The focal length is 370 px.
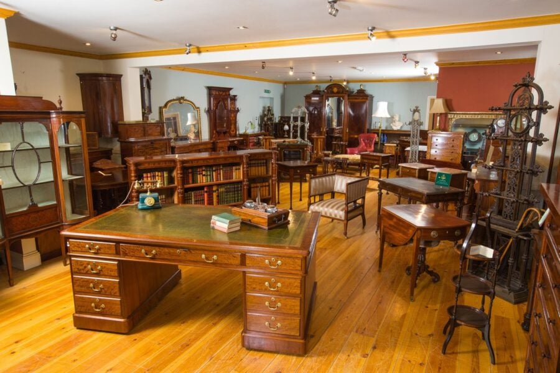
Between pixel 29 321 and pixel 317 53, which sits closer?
pixel 29 321

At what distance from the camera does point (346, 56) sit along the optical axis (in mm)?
5258

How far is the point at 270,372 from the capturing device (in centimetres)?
257

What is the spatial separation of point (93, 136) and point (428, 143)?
709 cm

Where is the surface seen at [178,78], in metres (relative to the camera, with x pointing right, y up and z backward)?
(-2.45, 2.60, -8.86)

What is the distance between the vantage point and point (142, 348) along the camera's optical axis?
111 inches

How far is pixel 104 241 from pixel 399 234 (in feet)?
8.75

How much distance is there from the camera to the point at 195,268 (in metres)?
4.25

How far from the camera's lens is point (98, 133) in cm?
655

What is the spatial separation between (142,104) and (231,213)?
17.1 ft

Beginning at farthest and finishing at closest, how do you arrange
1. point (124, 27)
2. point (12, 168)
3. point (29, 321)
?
point (124, 27) → point (12, 168) → point (29, 321)

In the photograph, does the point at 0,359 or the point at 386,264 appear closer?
the point at 0,359

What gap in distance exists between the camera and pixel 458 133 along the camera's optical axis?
810cm

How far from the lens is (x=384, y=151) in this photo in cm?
1184

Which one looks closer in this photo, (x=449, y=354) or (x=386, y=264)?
(x=449, y=354)

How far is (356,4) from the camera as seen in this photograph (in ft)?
11.9

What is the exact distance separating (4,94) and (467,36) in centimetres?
533

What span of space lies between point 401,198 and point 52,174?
6.00 m

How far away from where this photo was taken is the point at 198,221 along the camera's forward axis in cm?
313

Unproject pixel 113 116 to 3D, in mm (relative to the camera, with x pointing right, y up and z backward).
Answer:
(-3015, 1268, -6652)

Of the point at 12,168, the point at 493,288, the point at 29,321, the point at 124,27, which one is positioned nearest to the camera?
the point at 493,288

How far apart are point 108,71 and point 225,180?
136 inches

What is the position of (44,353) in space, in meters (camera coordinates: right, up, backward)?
(-1.78, -1.26, -2.78)
